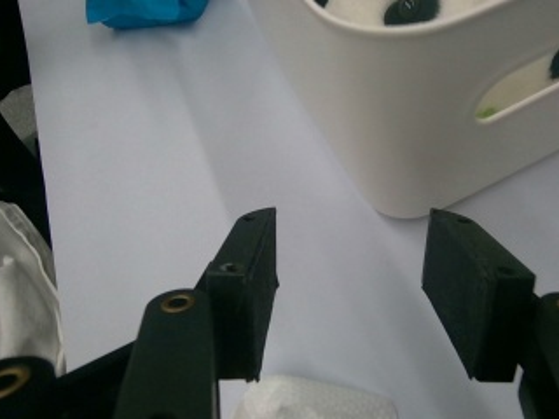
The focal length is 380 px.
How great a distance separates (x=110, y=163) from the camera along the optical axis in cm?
33.7

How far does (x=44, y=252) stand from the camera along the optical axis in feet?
1.34

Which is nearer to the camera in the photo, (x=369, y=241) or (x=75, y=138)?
(x=369, y=241)

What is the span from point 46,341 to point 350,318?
0.29 m

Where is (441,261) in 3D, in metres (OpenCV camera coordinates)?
(0.040, 0.013, 0.090)

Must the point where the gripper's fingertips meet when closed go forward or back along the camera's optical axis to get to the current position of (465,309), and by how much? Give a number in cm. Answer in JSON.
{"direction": "back", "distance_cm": 3.5}

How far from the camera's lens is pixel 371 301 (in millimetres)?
217

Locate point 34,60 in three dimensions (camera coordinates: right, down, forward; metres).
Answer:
(-0.274, -0.168, 0.451)

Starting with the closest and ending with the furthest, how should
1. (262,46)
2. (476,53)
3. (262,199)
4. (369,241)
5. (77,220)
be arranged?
(476,53)
(369,241)
(262,199)
(77,220)
(262,46)

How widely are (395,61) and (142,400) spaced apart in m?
0.12

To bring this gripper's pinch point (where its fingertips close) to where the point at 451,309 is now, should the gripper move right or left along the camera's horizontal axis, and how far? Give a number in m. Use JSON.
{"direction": "right", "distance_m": 0.020}

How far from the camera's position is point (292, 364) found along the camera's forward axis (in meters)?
0.21

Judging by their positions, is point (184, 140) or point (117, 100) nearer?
point (184, 140)

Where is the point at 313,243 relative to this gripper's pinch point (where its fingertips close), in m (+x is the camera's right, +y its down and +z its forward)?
(0.003, 0.015, 0.134)

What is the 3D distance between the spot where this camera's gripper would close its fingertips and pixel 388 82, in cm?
6.2

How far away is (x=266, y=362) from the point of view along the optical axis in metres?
0.22

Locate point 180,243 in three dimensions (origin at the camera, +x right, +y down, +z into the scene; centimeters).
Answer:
(-6.9, 2.4, 27.5)

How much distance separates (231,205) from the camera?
279 millimetres

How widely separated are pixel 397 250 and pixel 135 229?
19.1cm

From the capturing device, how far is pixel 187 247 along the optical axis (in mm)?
272

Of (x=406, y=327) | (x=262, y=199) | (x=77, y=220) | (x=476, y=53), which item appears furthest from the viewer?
(x=77, y=220)

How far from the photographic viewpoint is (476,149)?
0.18 metres

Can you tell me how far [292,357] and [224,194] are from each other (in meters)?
0.13

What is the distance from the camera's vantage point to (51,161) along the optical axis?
0.36m

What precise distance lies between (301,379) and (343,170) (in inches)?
5.47

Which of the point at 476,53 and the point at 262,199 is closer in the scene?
the point at 476,53

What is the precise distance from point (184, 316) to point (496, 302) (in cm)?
5.7
